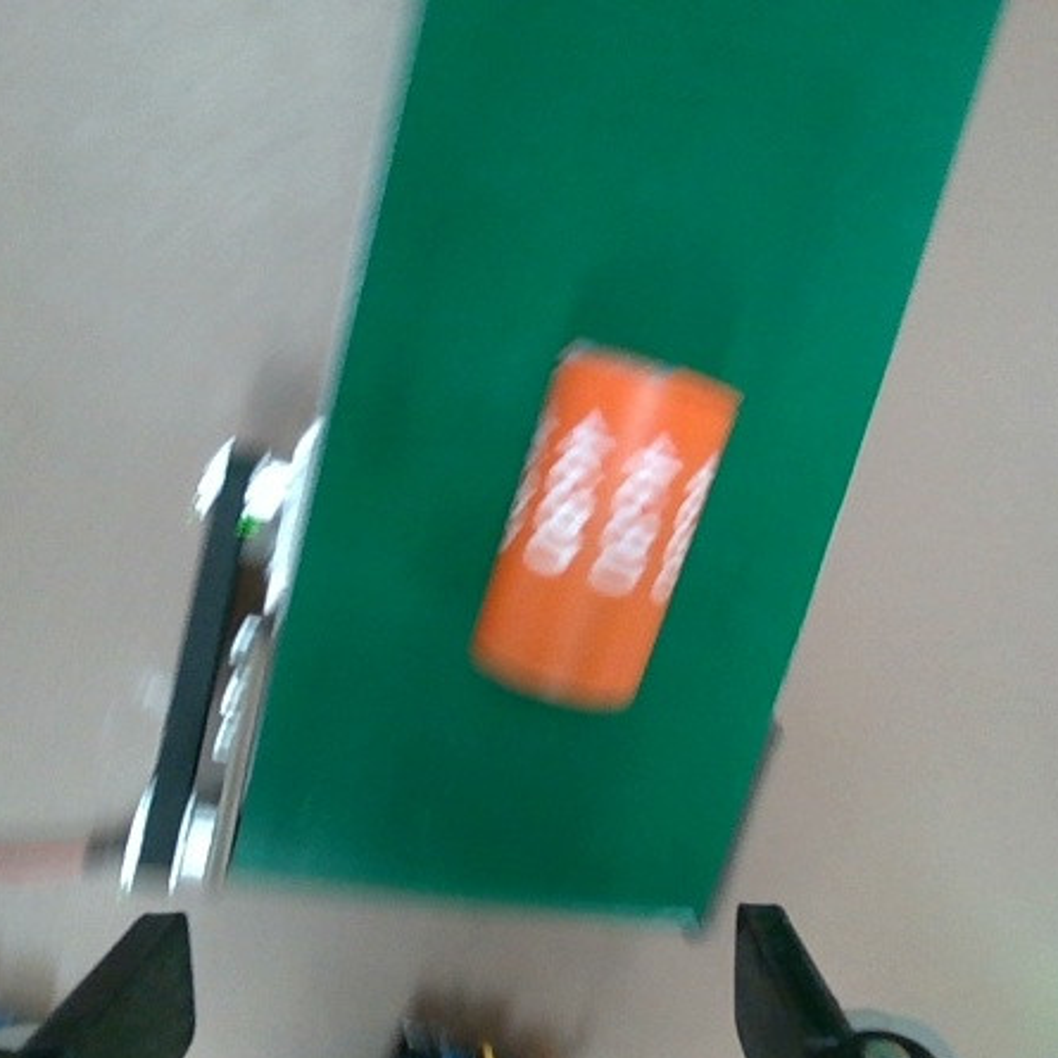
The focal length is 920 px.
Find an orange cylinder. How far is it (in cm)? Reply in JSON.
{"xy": [633, 429], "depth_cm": 22.9}
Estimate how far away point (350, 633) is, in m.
0.25
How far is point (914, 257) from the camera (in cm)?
25.1
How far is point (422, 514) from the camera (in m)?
0.25
